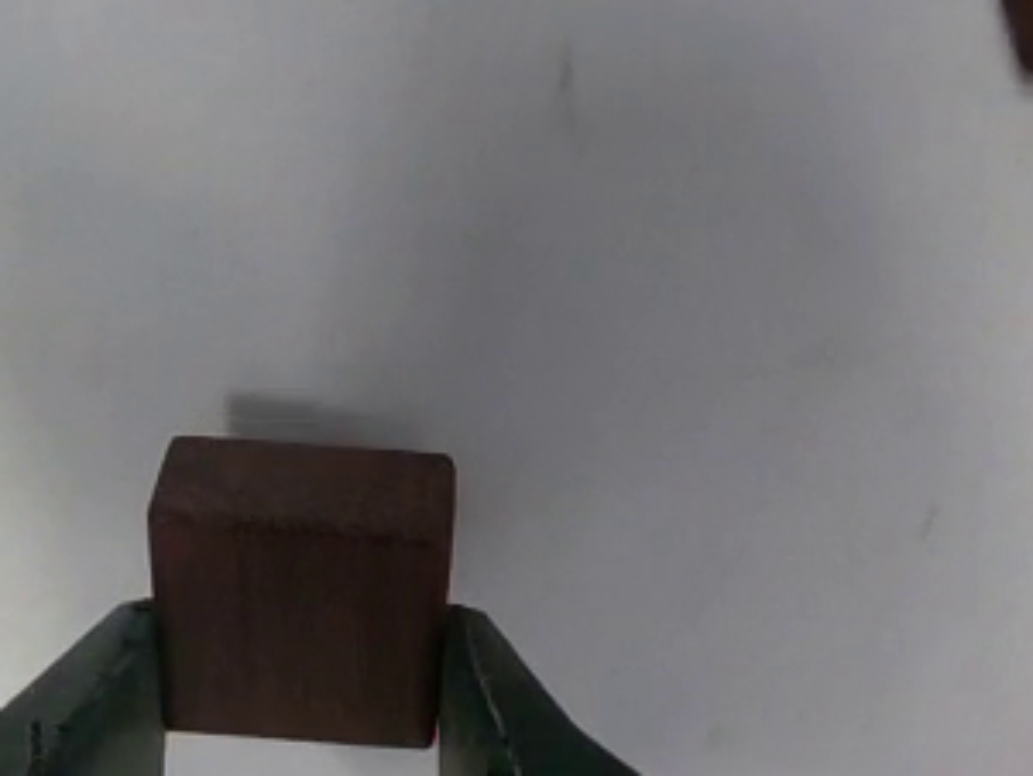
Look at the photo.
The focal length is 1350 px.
Prompt: How wide does the hand have to open to take the dark block at (303, 557) in m?
Response: Maybe 0.030 m.

Prompt: what is distance of the dark block at (303, 557) to the camera
(Unit: m)
Response: It's 0.134 m away.

